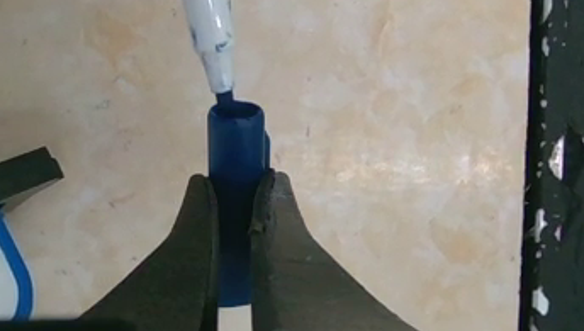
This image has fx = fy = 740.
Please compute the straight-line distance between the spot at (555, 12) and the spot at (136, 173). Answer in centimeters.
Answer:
19.0
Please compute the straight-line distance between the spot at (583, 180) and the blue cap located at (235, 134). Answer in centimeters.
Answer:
22.9
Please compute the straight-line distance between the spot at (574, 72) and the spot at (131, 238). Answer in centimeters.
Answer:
20.0
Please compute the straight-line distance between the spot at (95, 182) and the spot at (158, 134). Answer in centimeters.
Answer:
3.2
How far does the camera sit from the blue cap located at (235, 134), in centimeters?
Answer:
13.7
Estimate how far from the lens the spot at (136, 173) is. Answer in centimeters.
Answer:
29.7
